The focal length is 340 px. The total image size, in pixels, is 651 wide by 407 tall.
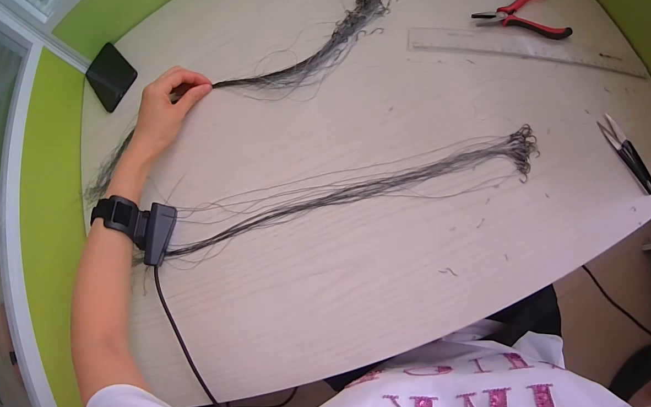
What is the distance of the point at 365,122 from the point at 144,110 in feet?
0.821

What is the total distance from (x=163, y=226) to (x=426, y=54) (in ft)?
1.126

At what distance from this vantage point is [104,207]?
0.999ft

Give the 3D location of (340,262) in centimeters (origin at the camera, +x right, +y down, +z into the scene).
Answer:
(1.4, 5.5, 31.4)

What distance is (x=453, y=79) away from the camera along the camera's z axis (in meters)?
0.314

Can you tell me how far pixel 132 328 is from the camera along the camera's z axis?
366 millimetres

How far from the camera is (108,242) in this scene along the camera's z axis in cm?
29.5

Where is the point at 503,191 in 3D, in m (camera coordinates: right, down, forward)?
(0.164, -0.011, 0.284)

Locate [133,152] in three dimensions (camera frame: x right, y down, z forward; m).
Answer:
(-0.214, -0.053, 0.328)

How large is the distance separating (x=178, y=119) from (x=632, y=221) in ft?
1.691

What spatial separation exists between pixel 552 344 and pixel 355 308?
0.305 meters

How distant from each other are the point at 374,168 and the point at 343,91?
0.093 m

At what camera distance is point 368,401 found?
22.6cm

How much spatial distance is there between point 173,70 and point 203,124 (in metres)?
0.079

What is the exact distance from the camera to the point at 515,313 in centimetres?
41.2

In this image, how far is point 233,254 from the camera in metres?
0.342

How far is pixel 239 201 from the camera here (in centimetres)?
35.3

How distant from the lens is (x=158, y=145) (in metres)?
0.345
